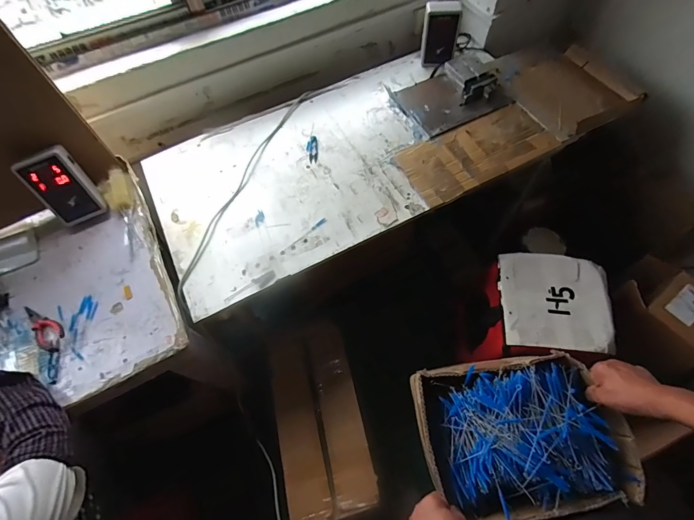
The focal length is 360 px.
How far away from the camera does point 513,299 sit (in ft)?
3.478

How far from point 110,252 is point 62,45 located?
0.601 meters

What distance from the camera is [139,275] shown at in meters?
0.902

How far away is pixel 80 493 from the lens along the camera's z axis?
2.264 ft

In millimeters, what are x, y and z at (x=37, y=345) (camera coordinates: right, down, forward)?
(-719, 198, 835)

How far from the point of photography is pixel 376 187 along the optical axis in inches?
40.67

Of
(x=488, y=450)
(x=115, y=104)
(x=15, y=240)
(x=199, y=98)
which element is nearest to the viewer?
(x=488, y=450)

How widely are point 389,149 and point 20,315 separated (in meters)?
1.075

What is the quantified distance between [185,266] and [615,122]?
138.6 cm

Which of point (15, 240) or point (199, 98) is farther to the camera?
point (199, 98)

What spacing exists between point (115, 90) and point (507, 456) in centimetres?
136.3

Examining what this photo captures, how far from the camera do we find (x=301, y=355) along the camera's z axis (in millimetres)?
1200

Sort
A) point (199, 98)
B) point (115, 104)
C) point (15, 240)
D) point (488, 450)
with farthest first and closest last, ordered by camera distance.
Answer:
1. point (199, 98)
2. point (115, 104)
3. point (15, 240)
4. point (488, 450)

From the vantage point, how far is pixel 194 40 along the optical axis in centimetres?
110.9

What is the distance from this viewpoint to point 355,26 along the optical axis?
4.163 ft

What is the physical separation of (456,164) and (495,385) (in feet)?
2.200

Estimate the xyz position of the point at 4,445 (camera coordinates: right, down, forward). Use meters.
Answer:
(-0.639, 0.347, 0.671)

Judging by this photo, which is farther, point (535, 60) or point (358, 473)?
point (535, 60)

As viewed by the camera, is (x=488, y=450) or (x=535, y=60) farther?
(x=535, y=60)

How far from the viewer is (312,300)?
1225mm

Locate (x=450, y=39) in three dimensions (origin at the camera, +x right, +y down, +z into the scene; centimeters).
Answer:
(34.3, -72.9, 119.1)

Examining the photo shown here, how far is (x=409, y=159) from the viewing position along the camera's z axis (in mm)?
1080

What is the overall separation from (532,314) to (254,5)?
125.7cm
